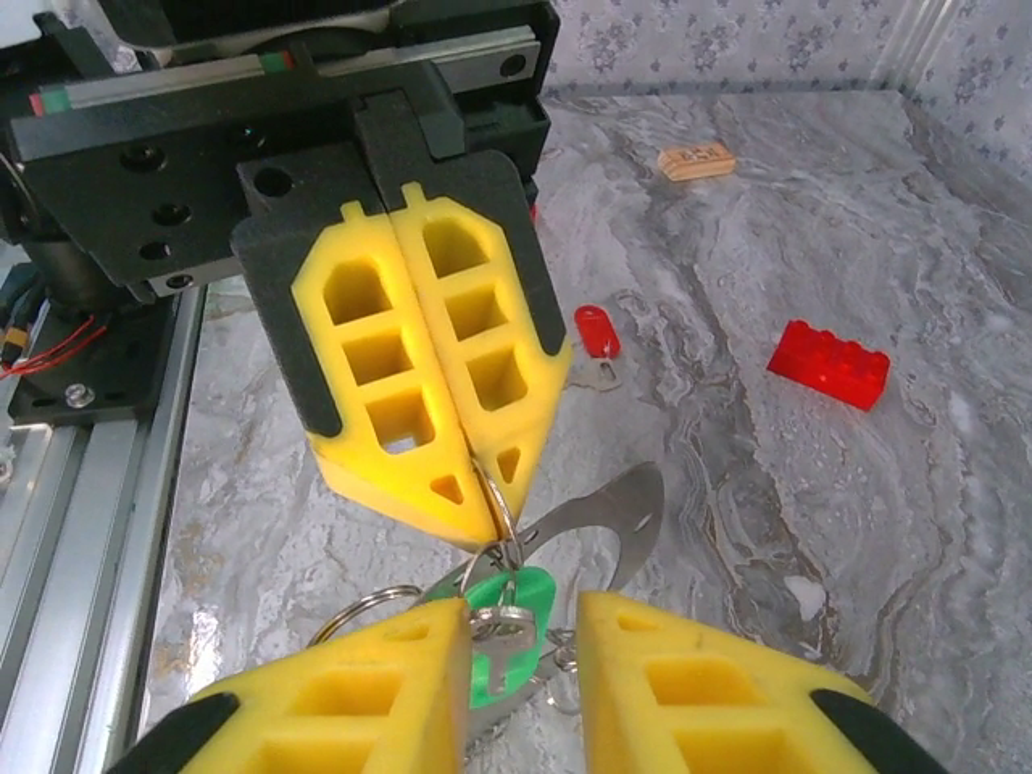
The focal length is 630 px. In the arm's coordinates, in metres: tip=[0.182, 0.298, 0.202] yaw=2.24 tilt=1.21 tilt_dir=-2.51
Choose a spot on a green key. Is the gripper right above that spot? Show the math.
Green key: at (513, 610)
Going straight down, the gripper lands: below the picture
Error right in the picture ≈ 0.001 m
Error up in the picture ≈ 0.012 m
Picture right, in the arm's axes = (cos(yaw), sin(yaw)) = (cos(2.24), sin(2.24)) = (-0.620, 0.784)
Picture up, in the arm's axes = (-sin(yaw), cos(yaw)) = (-0.784, -0.620)
Move = error right × picture right + error up × picture up = 0.001 × (-0.620, 0.784) + 0.012 × (-0.784, -0.620) = (-0.010, -0.007) m
New position = tip + move = (0.182, 0.298) + (-0.010, -0.007) = (0.172, 0.291) m
Distance to move = √((-0.010)² + (-0.007)²) = 0.012 m
Lined up (within 0.02 m)? 0.012 < 0.02, so yes
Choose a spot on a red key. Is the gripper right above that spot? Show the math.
Red key: at (597, 334)
Going straight down, the gripper lands: below the picture
Error right in the picture ≈ 0.067 m
Error up in the picture ≈ 0.262 m
Picture right, in the arm's axes = (cos(yaw), sin(yaw)) = (cos(2.24), sin(2.24)) = (-0.620, 0.784)
Picture up, in the arm's axes = (-sin(yaw), cos(yaw)) = (-0.784, -0.620)
Move = error right × picture right + error up × picture up = 0.067 × (-0.620, 0.784) + 0.262 × (-0.784, -0.620) = (-0.247, -0.110) m
New position = tip + move = (0.182, 0.298) + (-0.247, -0.110) = (-0.065, 0.188) m
Distance to move = √((-0.247)² + (-0.110)²) = 0.270 m
Lined up (within 0.02 m)? 0.270 ≥ 0.02, so no
